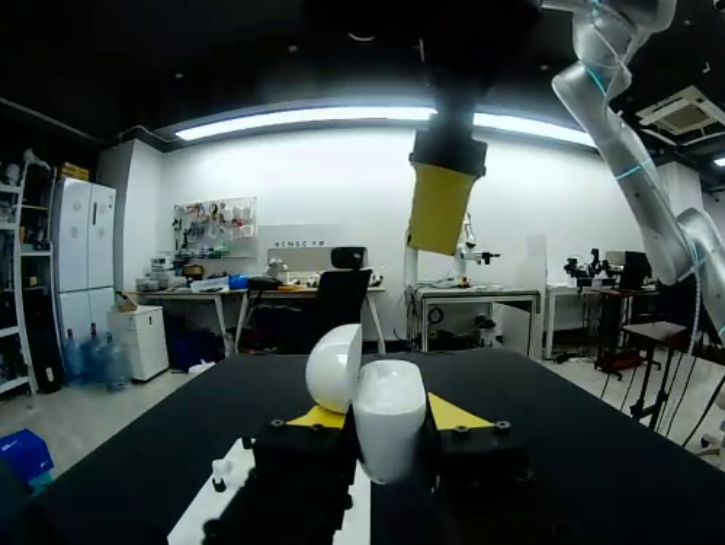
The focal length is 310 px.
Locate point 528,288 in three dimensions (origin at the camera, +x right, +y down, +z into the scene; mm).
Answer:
(1598, 149, 2664)

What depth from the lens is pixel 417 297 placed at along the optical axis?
237.2 centimetres

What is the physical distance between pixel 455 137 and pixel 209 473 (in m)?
0.354

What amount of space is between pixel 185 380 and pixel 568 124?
4.731m

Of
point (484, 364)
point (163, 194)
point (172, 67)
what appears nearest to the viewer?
point (484, 364)

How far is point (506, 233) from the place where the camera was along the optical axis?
119.31 inches

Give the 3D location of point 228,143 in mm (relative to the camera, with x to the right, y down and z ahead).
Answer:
(-1636, -1546, 3213)

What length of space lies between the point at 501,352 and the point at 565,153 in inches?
142.96

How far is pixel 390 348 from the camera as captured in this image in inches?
125.42

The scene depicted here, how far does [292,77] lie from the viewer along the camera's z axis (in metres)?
2.781

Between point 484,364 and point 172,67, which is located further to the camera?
point 172,67

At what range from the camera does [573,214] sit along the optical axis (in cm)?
298.2

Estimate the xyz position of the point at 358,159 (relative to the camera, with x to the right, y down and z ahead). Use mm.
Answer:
(-65, -1217, 3147)

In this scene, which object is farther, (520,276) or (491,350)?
(520,276)

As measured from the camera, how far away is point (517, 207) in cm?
302.8

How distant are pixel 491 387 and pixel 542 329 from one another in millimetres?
2614

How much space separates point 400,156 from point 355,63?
1.168 metres

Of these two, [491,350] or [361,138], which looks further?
[361,138]

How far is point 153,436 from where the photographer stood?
28.7 centimetres

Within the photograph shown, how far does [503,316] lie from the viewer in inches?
123.82

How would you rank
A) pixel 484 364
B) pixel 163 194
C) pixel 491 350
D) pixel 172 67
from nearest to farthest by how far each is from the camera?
1. pixel 484 364
2. pixel 491 350
3. pixel 172 67
4. pixel 163 194

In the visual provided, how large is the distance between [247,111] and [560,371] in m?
4.060

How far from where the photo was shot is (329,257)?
311.6cm
